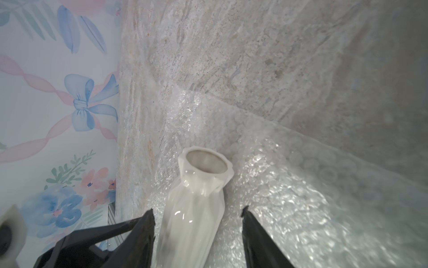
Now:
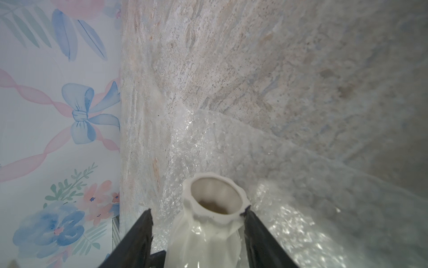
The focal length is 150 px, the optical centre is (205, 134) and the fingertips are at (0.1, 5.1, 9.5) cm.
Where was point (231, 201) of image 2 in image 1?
[214, 165]
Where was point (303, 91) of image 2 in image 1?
[255, 75]
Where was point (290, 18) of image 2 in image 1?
[248, 23]
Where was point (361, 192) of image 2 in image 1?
[290, 143]
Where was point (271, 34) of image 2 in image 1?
[236, 33]
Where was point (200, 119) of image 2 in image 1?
[190, 99]
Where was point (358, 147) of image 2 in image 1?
[285, 110]
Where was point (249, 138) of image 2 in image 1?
[224, 113]
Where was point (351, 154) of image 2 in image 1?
[281, 115]
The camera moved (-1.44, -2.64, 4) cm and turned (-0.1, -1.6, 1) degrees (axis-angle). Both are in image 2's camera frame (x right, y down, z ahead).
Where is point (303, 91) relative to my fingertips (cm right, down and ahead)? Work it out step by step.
In image 1: (255, 75)
Lens distortion: small
With the camera's turn undone = (255, 75) rotated by (0.1, 1.6, -1) degrees = (259, 73)
Parallax in x = 259 - 303 = -44 px
Pixels from centre = 259 - 205 = 54 px
Depth = (focal length * move right - pixels from centre * move ahead) / parallax = (150 * (-1.44) - 54 * 4) / (-44) = (-216 - 216) / (-44) = -432 / (-44) = 9.8 cm
Right of the camera ~ 6.5 cm
Down from the camera ~ -2.6 cm
Offset = (right, down, depth) - fingertips = (6.5, -2.6, 9.8) - (0.1, 5.1, 9.5) = (6.4, -7.7, 0.3) cm
Would closing now pinch that exact spot? no
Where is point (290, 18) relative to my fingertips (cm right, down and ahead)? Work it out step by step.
In image 1: (248, 23)
Lens distortion: small
With the camera's turn undone = (248, 23) rotated by (0.1, 1.6, -1) degrees = (251, 21)
Parallax in x = 251 - 290 = -39 px
Pixels from centre = 251 - 205 = 46 px
Depth = (focal length * move right - pixels from centre * move ahead) / parallax = (150 * (-1.44) - 46 * 4) / (-39) = (-216 - 184) / (-39) = -400 / (-39) = 10.3 cm
Right of the camera ~ 5.9 cm
Down from the camera ~ -7.4 cm
Offset = (right, down, depth) - fingertips = (5.9, -7.4, 10.3) - (0.1, 5.1, 9.5) = (5.8, -12.5, 0.8) cm
Would closing now pinch that exact spot? no
